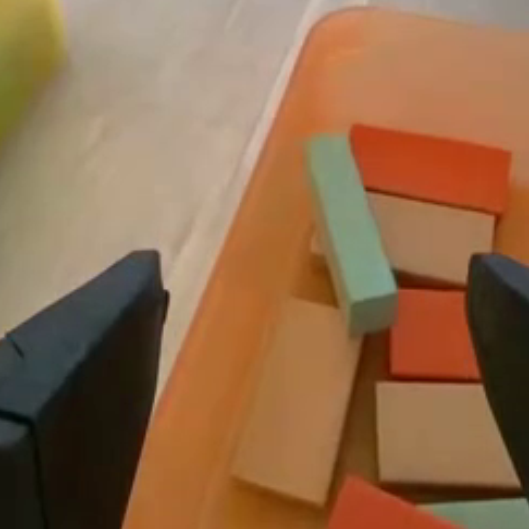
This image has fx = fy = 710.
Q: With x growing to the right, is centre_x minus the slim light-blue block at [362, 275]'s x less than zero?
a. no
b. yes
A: b
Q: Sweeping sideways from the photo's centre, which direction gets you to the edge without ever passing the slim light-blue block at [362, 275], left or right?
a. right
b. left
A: b
